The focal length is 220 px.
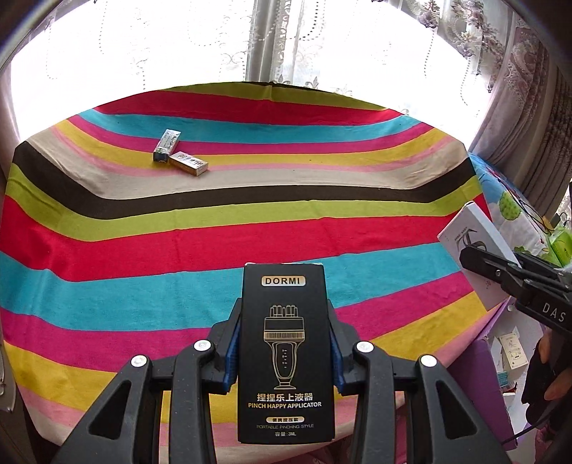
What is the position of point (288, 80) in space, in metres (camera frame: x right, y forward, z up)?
(0.016, 0.485, 0.454)

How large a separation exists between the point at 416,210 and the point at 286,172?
0.27m

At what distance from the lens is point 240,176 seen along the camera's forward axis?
373 millimetres

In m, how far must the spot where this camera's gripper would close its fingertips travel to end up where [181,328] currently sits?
0.13

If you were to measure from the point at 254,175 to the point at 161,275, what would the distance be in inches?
9.38

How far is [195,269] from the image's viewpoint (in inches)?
9.38

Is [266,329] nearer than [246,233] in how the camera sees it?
Yes

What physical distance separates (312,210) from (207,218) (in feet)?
0.51

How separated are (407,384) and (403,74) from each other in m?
0.81

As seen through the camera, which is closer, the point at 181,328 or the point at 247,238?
the point at 181,328

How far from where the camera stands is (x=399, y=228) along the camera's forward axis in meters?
0.33

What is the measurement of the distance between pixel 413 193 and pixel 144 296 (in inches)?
20.55

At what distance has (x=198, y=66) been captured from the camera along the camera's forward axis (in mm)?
397

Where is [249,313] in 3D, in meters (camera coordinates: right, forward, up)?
(-0.014, 0.092, -0.029)

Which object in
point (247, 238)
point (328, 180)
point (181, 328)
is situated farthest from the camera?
point (328, 180)

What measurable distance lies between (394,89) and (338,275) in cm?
66.6

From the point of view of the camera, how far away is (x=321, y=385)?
73 millimetres

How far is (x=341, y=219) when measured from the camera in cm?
32.6

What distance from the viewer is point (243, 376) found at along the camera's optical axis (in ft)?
0.24

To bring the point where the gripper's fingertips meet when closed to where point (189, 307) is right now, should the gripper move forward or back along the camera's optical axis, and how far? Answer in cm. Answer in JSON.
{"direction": "forward", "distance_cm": 7.8}

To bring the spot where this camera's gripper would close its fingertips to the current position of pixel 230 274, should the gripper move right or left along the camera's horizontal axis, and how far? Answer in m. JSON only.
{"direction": "left", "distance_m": 0.057}

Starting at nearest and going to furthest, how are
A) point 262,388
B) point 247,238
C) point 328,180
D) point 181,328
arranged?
point 262,388, point 181,328, point 247,238, point 328,180

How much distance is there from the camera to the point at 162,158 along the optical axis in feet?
1.19

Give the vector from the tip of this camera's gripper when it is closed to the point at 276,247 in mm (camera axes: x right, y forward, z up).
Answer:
(-7, 144, 33)

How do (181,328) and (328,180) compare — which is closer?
(181,328)

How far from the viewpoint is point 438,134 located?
0.41 meters

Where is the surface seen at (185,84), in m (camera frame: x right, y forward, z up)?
(-0.253, 0.420, 0.421)
